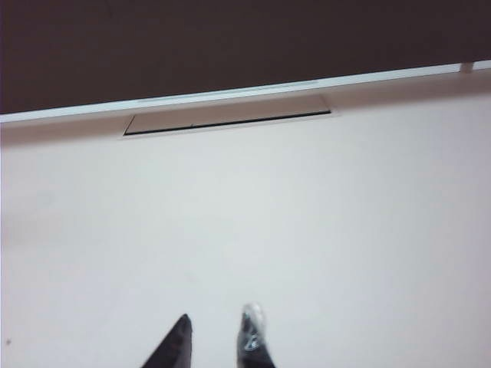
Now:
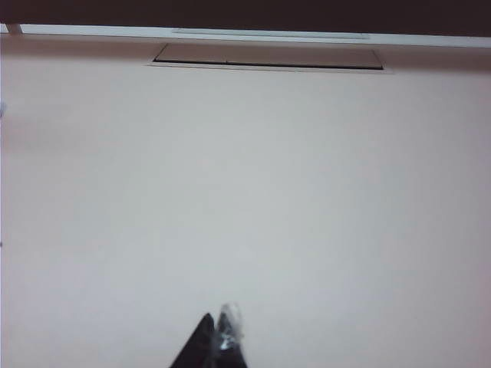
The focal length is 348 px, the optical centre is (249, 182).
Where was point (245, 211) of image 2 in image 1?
[222, 273]
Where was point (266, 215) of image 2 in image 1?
[241, 274]
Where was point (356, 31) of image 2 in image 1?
[303, 80]
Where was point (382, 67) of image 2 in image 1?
[330, 111]
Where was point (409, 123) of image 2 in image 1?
[357, 163]
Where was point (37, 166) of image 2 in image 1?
[29, 260]
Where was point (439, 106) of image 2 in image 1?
[382, 142]
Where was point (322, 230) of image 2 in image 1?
[290, 280]
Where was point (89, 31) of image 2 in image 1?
[60, 112]
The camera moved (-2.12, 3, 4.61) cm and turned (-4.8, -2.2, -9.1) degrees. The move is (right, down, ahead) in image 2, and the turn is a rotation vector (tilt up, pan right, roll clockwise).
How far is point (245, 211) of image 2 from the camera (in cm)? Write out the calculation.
Same point in image 1: (222, 273)
Lens distortion: small
Corrected for the turn = (222, 273) rotated by (4.8, 2.2, 9.1) degrees = (224, 238)
Parallax in y = 238 - 211 = 27 px
Pixels from centre = 238 - 182 = 56 px
Depth = (focal length * move down - pixels from centre * move ahead) / parallax = (348 * 3 - 56 * 4.61) / 27 = (1044 - 258.16) / 27 = 785.84 / 27 = 29.1 cm
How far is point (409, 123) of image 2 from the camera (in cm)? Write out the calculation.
Same point in image 1: (357, 163)
Lens distortion: small
Corrected for the turn = (357, 163) rotated by (4.8, 2.2, 9.1) degrees = (377, 152)
Parallax in x = 377 - 409 = -32 px
Pixels from centre = 377 - 249 = 128 px
Depth = (focal length * move right - pixels from centre * move ahead) / parallax = (348 * (-2.12) - 128 * 4.61) / (-32) = (-737.76 - 590.08) / (-32) = -1327.84 / (-32) = 41.5 cm
